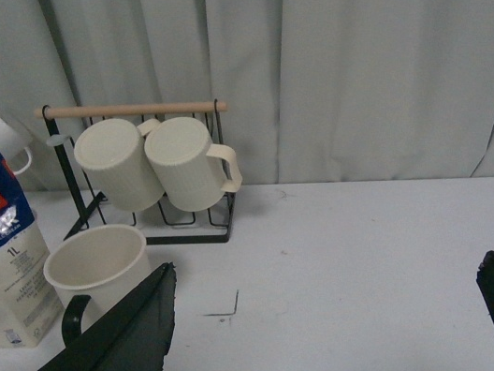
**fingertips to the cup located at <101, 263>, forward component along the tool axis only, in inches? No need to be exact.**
Around 9 inches to go.

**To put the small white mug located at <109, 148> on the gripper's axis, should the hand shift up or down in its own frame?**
It's down.

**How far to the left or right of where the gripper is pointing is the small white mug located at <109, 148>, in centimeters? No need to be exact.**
Probably 20 centimeters to the left.

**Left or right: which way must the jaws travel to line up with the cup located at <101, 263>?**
Going by the photo, left.

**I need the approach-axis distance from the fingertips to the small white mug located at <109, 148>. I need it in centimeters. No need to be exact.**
About 30 centimeters along the axis.

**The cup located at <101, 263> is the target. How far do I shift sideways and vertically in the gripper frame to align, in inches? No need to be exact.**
Go 8 inches to the left and 9 inches down.

